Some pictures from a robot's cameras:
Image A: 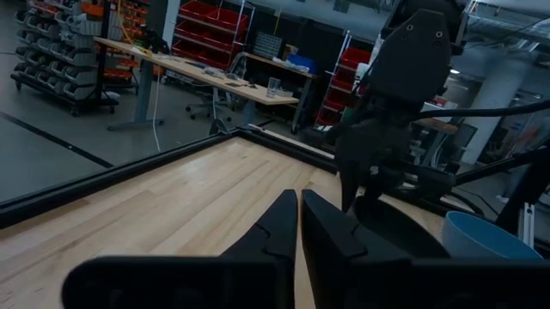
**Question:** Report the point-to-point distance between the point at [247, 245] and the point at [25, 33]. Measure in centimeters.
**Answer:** ~402 centimeters

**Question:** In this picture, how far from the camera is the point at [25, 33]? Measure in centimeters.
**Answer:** ~285 centimeters

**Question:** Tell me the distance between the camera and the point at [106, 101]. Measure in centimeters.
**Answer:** ~312 centimeters

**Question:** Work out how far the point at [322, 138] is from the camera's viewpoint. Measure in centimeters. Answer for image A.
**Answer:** ~37 centimeters

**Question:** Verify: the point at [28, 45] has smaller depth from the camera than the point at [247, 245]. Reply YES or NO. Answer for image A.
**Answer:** NO

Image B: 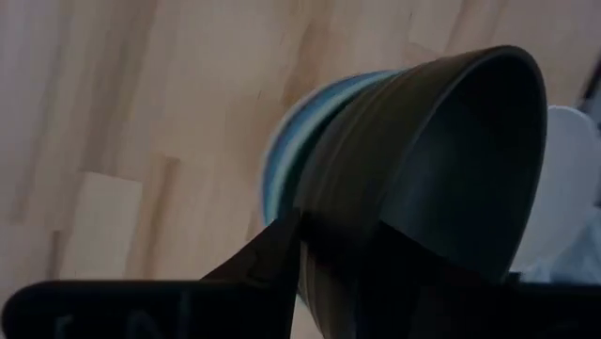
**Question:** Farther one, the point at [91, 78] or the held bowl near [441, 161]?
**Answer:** The point at [91, 78]

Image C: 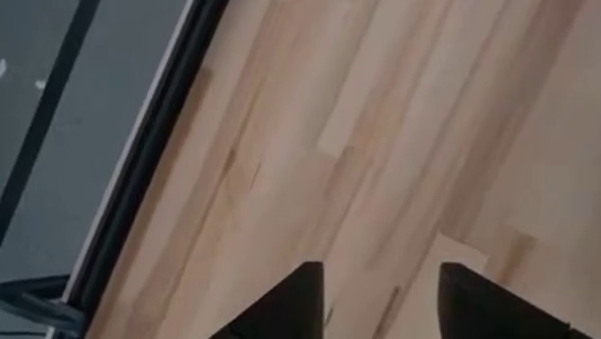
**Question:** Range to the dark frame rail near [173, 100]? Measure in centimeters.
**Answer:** ~48 centimeters

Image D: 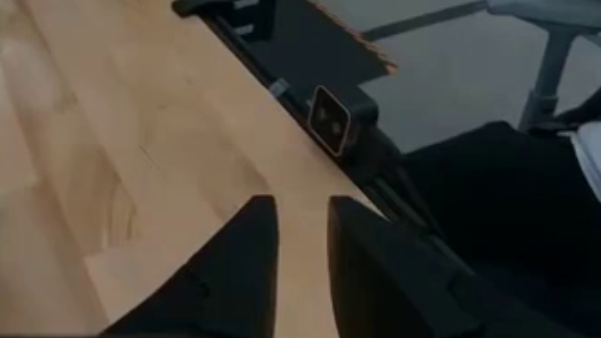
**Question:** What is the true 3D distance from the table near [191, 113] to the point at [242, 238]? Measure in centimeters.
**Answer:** ~43 centimeters

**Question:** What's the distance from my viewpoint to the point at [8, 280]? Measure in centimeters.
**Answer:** ~36 centimeters

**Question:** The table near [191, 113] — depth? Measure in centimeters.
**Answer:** ~51 centimeters

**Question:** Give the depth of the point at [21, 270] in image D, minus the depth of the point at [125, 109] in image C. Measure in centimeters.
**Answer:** -109 centimeters

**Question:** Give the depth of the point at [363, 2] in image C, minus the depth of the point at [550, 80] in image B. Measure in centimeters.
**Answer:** 9 centimeters

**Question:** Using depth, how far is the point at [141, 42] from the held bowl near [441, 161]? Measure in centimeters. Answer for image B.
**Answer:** ~22 centimeters

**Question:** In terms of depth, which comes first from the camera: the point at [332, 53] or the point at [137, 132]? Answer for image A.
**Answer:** The point at [137, 132]

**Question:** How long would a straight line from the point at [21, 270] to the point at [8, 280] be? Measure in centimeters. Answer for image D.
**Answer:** ~1 centimeter

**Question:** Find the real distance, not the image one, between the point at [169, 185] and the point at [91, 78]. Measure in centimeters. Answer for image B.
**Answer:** ~10 centimeters

